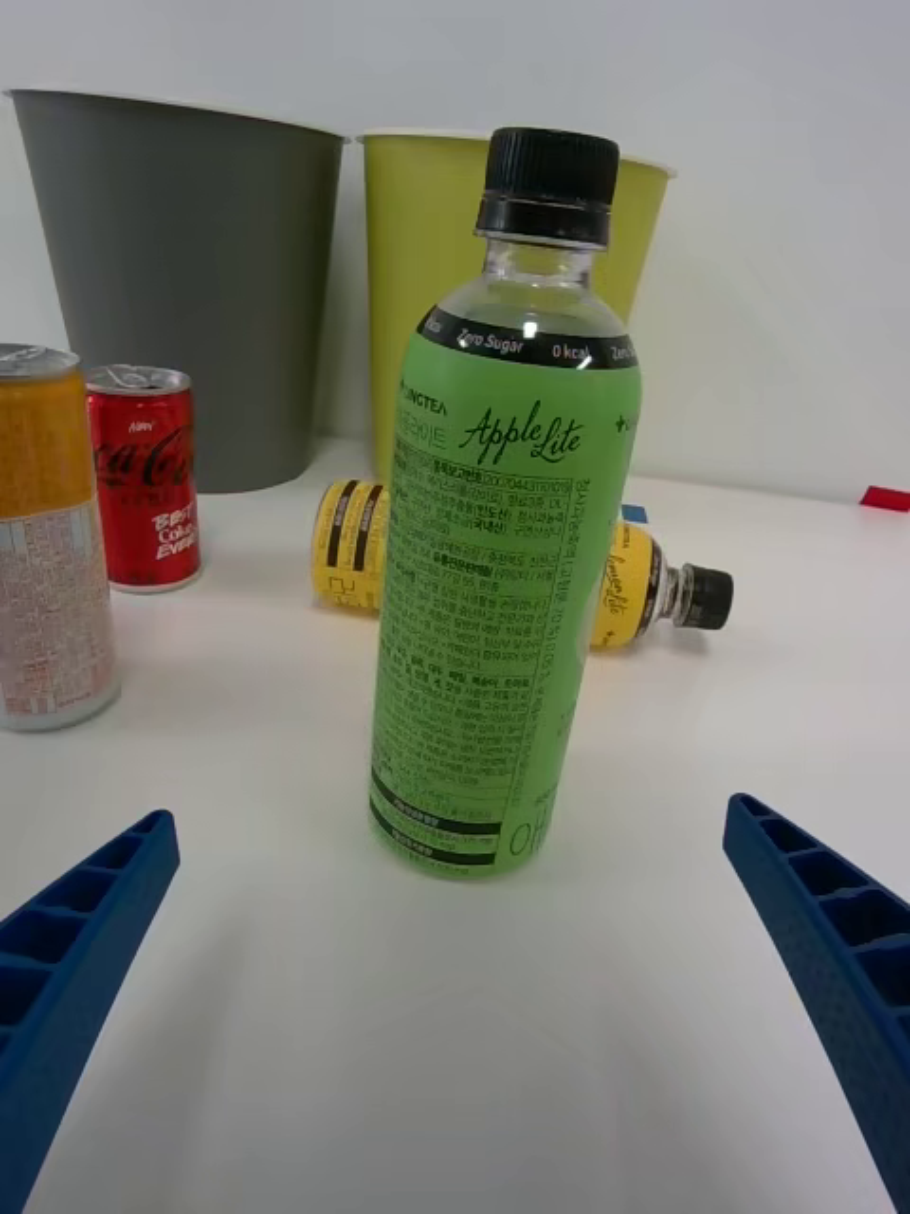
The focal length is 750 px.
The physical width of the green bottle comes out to 5.9cm.
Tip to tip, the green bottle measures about 20.1cm.
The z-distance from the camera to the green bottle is 18.1cm.
